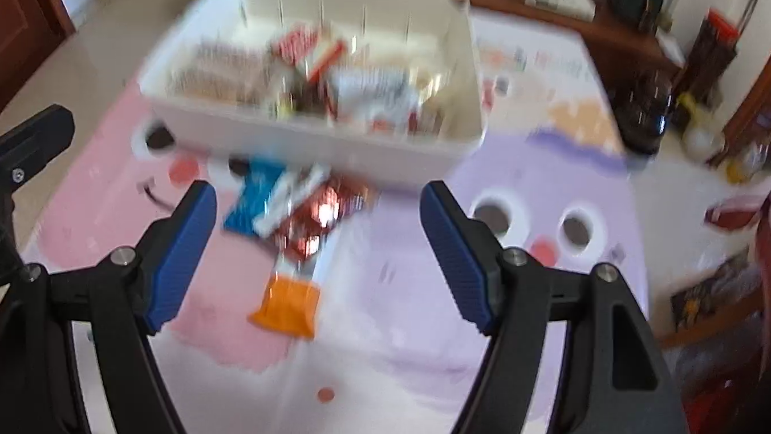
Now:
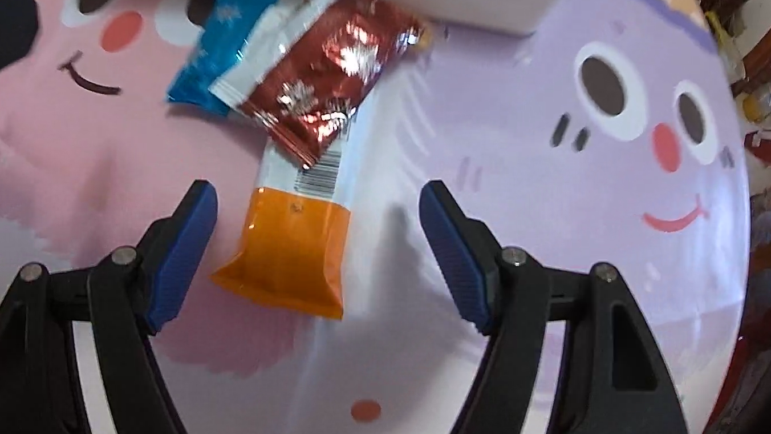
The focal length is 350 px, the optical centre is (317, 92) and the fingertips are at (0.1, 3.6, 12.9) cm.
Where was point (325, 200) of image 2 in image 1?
[307, 282]
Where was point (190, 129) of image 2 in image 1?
[236, 243]
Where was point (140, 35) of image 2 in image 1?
[198, 177]
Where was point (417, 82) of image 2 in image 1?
[362, 221]
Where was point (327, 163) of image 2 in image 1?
[310, 264]
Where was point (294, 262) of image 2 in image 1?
[291, 312]
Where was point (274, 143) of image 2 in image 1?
[283, 254]
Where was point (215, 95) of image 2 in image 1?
[253, 229]
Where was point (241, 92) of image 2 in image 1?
[267, 228]
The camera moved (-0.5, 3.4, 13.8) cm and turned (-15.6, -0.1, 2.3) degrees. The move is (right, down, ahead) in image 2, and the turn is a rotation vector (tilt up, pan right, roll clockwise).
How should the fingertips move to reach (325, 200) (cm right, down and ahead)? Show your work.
In image 1: (307, 282)
Lens distortion: too large to triangulate
Depth ~ 12.1 cm
Right of the camera = (x - centre x) * depth / focal length = (325 - 317) * 12.1 / 350 = 0.3 cm
Down from the camera = (y - centre y) * depth / focal length = (200 - 92) * 12.1 / 350 = 3.7 cm
From the fingertips = (right, down, depth) - fingertips = (0.3, 3.7, 12.1) - (0.1, 3.6, 12.9) = (0.2, 0.1, -0.8) cm
If I closed now, would that point be between the fingertips? yes
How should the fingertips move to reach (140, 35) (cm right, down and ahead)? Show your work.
In image 1: (198, 177)
Lens distortion: too large to triangulate
Depth ~ 19.0 cm
Right of the camera ~ -10.7 cm
Down from the camera ~ -3.4 cm
From the fingertips = (right, down, depth) - fingertips = (-10.7, -3.4, 19.0) - (0.1, 3.6, 12.9) = (-10.8, -7.0, 6.1) cm
If I closed now, would that point be between the fingertips? no
